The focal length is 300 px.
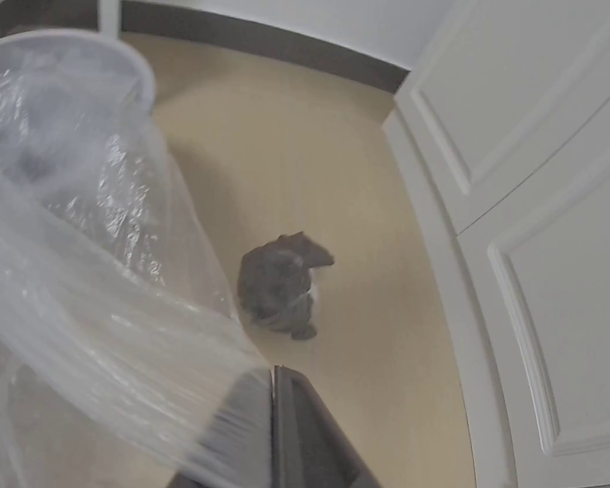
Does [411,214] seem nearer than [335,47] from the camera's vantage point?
Yes

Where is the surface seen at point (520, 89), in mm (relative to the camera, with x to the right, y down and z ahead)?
(333, -223, 374)

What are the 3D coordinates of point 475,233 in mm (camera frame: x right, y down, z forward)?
(275, -14, 457)

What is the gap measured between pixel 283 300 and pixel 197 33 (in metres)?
0.761

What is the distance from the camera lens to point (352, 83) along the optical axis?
0.848 m

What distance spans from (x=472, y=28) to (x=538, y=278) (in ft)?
1.479

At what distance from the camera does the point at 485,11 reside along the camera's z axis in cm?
41.3

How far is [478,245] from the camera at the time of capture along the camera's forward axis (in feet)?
1.473

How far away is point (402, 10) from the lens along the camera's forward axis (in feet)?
2.186

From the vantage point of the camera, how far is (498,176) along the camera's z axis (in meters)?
0.422

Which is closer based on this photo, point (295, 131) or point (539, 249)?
point (539, 249)

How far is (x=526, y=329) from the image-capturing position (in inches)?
14.17

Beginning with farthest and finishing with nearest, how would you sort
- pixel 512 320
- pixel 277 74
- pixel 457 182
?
pixel 277 74
pixel 457 182
pixel 512 320

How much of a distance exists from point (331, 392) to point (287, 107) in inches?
22.88

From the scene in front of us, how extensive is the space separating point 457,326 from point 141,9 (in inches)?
39.10

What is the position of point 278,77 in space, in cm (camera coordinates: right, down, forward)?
(-6.1, -43.3, 71.8)

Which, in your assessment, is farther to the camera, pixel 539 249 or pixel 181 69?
pixel 181 69

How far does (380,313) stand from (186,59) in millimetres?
705

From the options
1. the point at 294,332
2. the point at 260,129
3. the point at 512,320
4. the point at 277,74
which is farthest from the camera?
the point at 277,74

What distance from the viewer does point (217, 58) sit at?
67.3cm

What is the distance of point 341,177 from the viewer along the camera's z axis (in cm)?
59.7

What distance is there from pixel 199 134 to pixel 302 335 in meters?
0.400

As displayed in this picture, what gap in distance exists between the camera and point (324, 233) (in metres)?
0.507
